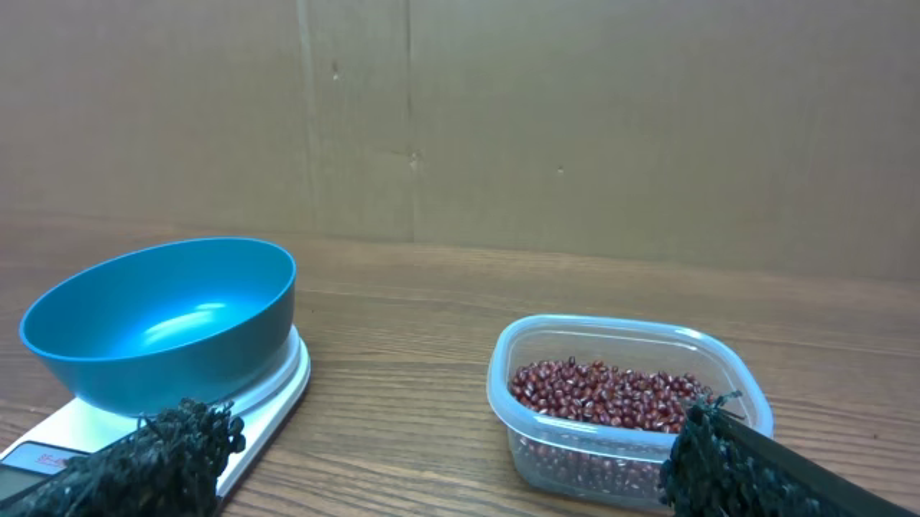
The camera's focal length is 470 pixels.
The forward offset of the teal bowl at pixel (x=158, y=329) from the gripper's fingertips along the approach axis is 24.6 cm.
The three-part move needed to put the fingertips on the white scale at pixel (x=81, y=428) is 25.4 cm to the left, 16.4 cm down and 16.2 cm forward.
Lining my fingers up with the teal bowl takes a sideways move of 24.4 cm to the left.
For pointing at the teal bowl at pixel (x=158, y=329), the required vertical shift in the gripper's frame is down.
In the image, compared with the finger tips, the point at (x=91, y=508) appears lower.
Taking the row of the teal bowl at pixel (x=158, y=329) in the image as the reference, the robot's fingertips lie below it.
